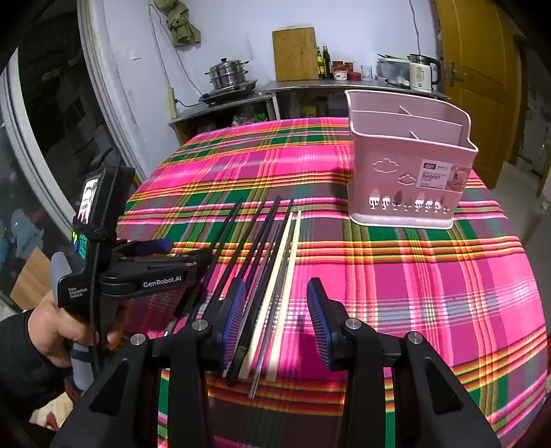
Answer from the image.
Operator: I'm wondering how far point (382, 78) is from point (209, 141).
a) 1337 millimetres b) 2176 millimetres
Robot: a
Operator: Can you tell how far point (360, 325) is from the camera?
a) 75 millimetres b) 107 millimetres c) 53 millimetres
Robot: a
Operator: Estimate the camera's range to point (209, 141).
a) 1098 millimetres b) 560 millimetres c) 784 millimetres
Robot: b
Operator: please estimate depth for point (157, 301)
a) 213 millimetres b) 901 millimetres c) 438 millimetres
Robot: a
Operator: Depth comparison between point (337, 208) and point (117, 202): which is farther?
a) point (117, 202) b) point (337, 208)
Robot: b
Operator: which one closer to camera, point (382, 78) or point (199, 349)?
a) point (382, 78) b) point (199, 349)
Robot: b
